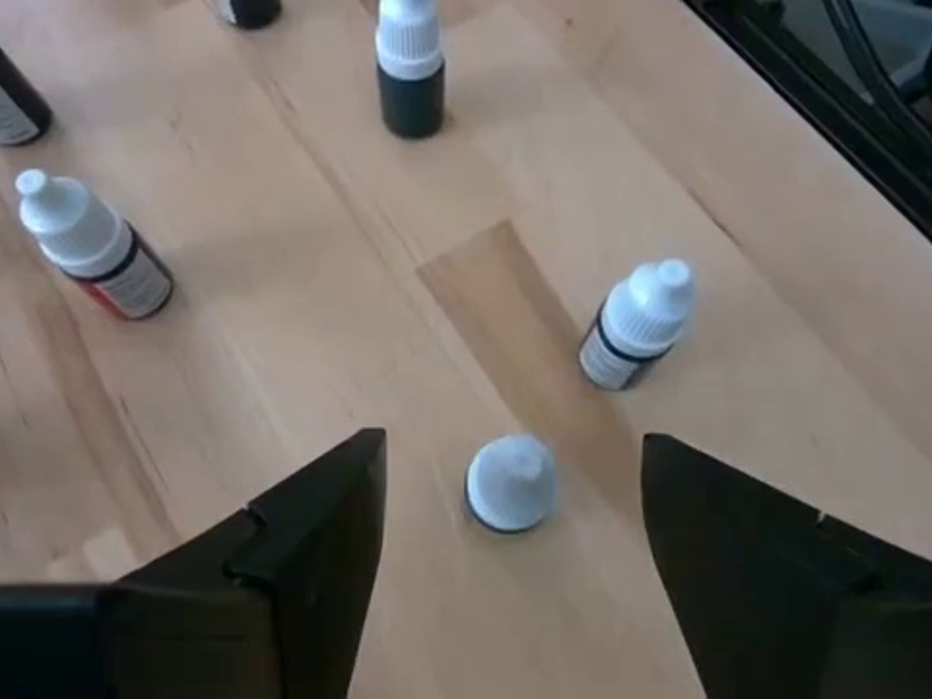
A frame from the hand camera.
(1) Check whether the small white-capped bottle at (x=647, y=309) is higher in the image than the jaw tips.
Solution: yes
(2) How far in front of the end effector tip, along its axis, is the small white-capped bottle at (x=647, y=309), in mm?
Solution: 26 millimetres
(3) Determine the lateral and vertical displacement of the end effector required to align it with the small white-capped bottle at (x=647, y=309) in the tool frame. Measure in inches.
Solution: right by 1.0 inches and up by 0.8 inches
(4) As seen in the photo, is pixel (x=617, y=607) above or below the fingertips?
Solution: below
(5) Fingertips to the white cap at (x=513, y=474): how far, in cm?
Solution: 0.3 centimetres
